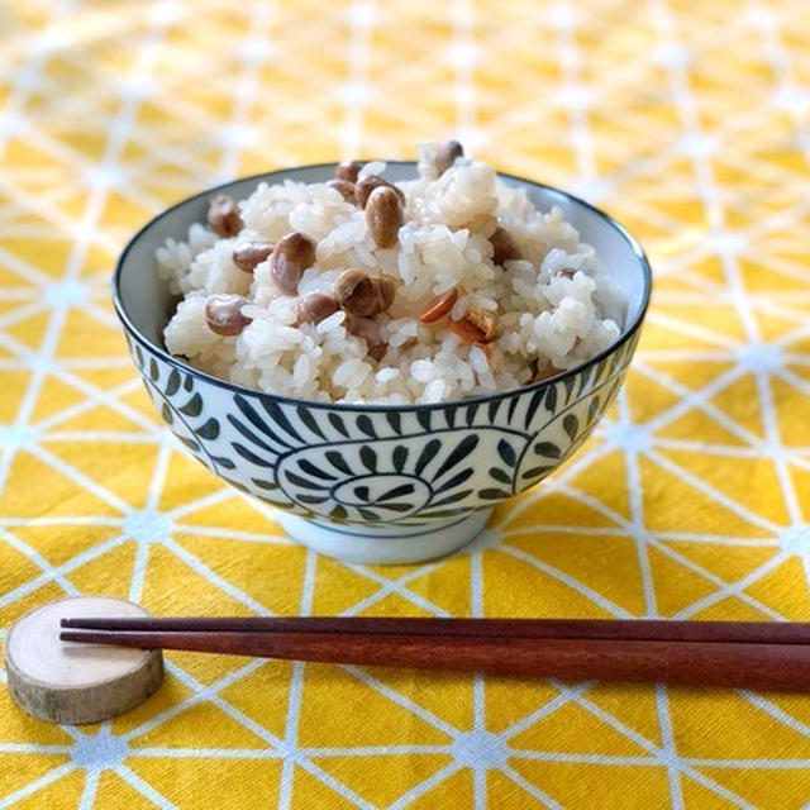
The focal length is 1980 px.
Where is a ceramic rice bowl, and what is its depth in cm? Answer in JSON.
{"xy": [371, 443], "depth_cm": 41.1}
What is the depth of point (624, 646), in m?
0.417
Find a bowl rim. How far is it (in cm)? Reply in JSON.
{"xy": [379, 405], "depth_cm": 40.6}
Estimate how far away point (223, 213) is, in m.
0.474
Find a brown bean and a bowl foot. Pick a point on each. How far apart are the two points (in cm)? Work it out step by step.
Brown bean: pixel (291, 261), depth ≈ 43.3 cm
Bowl foot: pixel (385, 539), depth ≈ 45.4 cm
Difference across the image ≈ 6.6 cm
Depth difference = 45.4 - 43.3 = 2.1 cm
Straight-line distance = sqrt(difference across the image^2 + depth difference^2) = sqrt(6.6^2 + 2.1^2) = 6.9 cm
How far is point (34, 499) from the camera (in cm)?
48.2
